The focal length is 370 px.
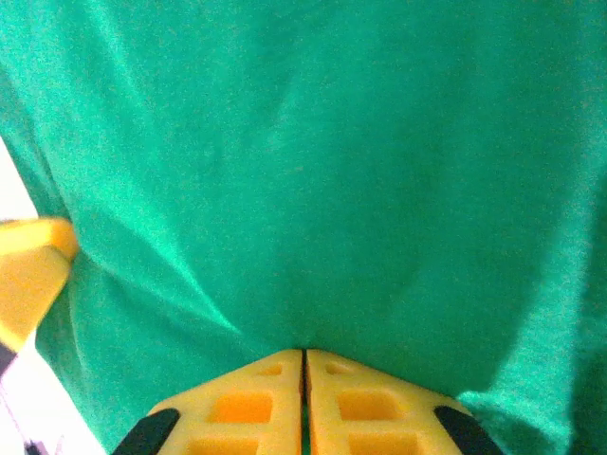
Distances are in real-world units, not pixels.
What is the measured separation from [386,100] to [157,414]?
0.067m

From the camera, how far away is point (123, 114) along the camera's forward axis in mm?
122

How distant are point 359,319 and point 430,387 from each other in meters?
0.019

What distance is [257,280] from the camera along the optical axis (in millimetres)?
96

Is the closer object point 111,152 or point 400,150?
point 400,150

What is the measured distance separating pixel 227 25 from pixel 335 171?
0.141 feet

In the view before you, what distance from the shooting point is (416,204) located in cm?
7.0

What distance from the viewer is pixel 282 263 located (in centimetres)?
9.0

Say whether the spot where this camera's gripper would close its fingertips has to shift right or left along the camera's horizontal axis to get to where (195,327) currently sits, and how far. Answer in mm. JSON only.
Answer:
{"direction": "left", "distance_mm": 34}

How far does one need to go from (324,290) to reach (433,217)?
0.030m

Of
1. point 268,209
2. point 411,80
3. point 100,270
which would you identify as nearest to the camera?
point 411,80

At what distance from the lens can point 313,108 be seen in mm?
77

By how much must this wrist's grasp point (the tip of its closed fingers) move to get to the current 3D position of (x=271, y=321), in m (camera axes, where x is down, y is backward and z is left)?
(-0.011, -0.003, 0.009)

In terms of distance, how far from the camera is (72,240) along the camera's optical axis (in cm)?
16.4

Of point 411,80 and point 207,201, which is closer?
point 411,80

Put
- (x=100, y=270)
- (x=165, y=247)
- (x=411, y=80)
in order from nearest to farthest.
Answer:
(x=411, y=80) < (x=165, y=247) < (x=100, y=270)

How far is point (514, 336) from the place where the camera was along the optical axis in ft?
0.208

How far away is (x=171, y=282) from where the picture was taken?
12.1cm

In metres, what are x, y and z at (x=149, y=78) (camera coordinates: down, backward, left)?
(-0.045, -0.109, 0.044)

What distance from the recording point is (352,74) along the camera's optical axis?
0.230 ft

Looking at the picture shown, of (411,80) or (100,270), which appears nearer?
(411,80)

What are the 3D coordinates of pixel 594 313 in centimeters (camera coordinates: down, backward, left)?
(1.3, -5.6, -4.5)

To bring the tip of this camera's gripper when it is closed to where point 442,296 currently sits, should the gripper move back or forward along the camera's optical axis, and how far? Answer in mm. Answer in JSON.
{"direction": "back", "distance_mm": 23}

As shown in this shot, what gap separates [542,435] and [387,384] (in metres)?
0.027

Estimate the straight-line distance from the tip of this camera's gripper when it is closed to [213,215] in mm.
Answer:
47

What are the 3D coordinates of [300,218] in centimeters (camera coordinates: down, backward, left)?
(-0.2, -8.5, 0.0)

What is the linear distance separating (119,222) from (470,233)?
116 millimetres
